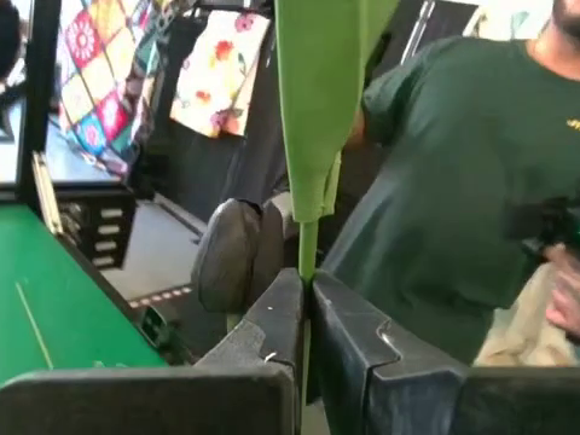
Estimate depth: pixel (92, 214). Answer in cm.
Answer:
Pixel (92, 214) sits about 82.8 cm away.
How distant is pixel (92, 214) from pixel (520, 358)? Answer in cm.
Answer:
Just about 171.5 cm.
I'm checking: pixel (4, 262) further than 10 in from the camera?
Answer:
yep
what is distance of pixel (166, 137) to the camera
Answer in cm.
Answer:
It's about 88.2 cm away.
